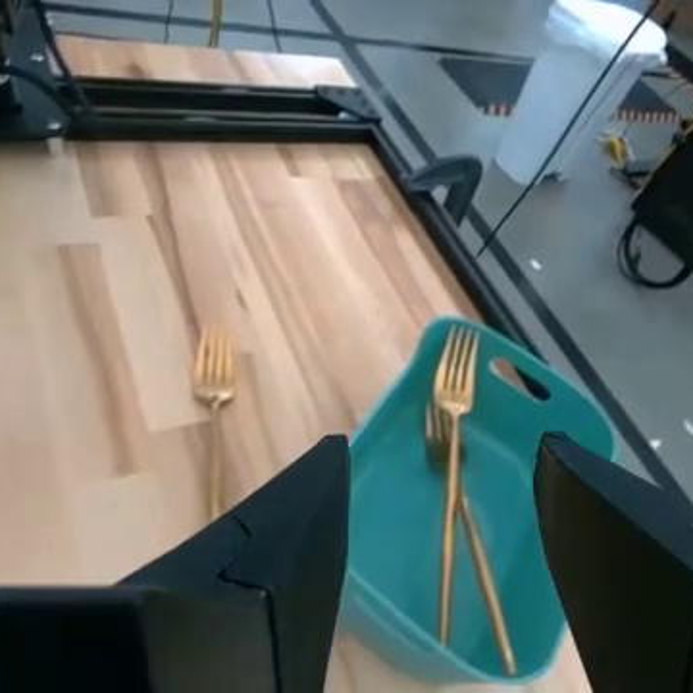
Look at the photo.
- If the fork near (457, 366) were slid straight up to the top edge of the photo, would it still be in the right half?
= yes
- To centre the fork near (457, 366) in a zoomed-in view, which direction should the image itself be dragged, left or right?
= left
